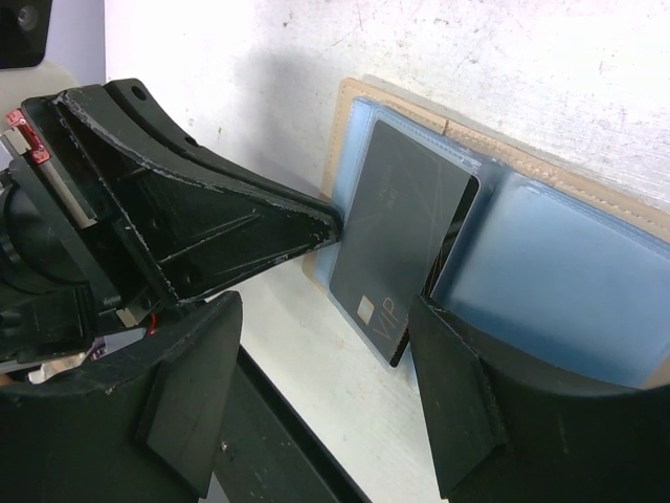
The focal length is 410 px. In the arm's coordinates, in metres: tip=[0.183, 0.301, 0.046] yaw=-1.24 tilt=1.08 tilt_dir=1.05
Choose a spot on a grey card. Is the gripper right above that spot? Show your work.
Grey card: at (410, 189)
Spot straight below the gripper: (386, 289)
Gap right in the picture ≈ 0.013 m
Gap up in the picture ≈ 0.040 m
Picture right, in the arm's axes = (cos(yaw), sin(yaw)) = (cos(-1.24), sin(-1.24)) = (0.325, -0.946)
Picture up, in the arm's axes = (-sin(yaw), cos(yaw)) = (0.946, 0.325)
Move = gap right * picture right + gap up * picture up = 0.013 * (0.325, -0.946) + 0.040 * (0.946, 0.325) = (0.042, 0.001) m
Goal = tip + move = (0.183, 0.301) + (0.042, 0.001) = (0.225, 0.302) m
Length of the move = sqrt(0.042^2 + 0.001^2) = 0.042 m
Lined up (within 0.02 m)? 0.042 >= 0.02, so no
